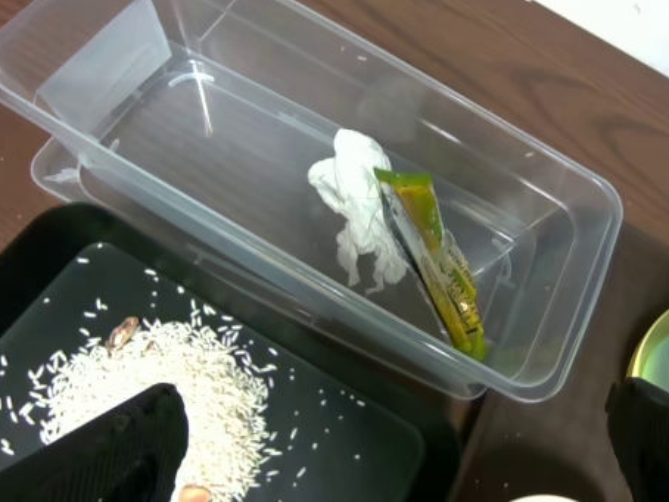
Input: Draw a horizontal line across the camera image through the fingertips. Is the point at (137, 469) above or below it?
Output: Below
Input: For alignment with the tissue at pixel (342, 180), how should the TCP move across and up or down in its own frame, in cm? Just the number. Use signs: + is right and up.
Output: (-3.3, -3.0)
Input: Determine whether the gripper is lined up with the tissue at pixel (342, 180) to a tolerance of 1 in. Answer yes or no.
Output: No
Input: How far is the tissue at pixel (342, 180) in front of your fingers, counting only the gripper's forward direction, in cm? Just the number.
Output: 22.1
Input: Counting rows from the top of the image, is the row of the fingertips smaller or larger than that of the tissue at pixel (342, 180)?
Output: Larger
